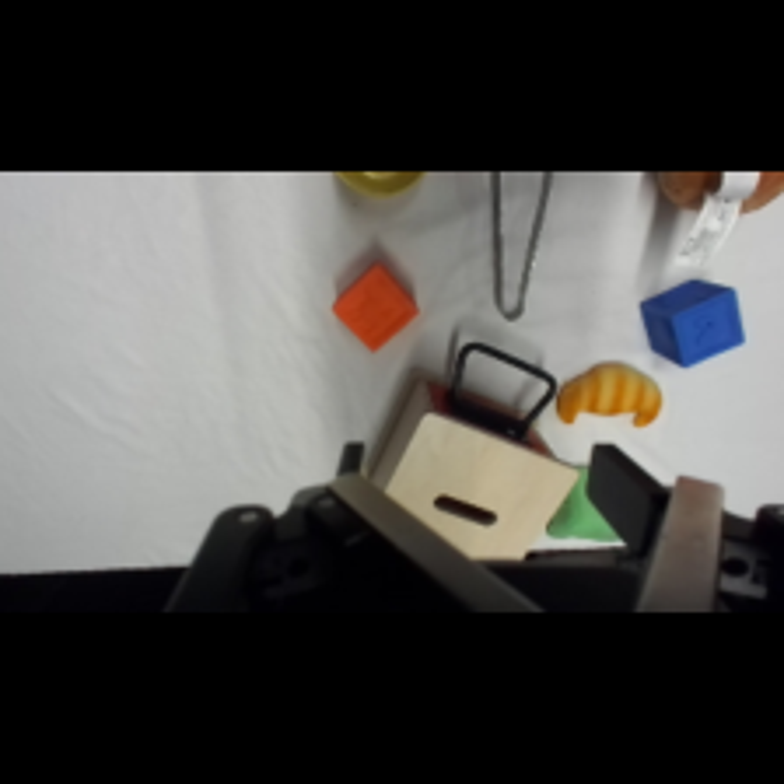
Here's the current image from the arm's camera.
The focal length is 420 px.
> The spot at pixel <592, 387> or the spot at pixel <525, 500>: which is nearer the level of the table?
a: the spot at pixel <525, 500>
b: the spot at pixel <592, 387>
b
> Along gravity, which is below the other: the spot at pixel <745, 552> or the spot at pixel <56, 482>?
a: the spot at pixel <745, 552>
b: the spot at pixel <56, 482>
b
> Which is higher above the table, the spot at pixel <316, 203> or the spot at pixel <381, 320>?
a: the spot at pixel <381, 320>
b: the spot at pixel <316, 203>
a
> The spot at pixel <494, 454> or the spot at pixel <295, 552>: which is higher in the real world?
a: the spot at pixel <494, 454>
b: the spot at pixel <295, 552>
b
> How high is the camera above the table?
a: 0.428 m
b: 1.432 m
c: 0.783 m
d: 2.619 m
a
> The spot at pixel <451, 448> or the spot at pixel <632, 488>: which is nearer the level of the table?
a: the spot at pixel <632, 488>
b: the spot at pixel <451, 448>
b
